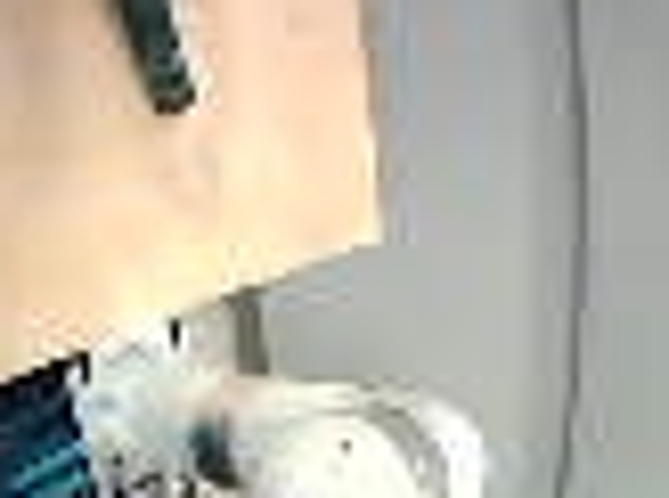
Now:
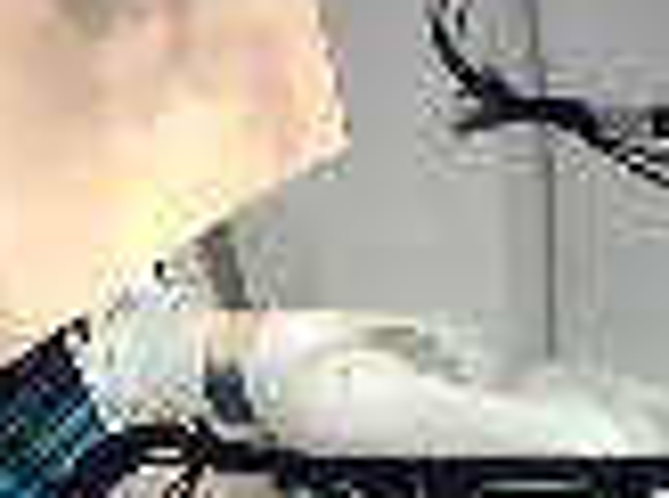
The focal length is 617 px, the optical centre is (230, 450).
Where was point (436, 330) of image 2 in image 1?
[438, 430]
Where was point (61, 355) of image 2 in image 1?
[59, 388]
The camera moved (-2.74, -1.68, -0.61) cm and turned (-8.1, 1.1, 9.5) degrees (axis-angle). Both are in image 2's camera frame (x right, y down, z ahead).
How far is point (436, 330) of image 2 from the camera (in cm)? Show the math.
In image 1: (438, 430)
Lens distortion: too large to triangulate
Depth by eye ~ 39.9 cm
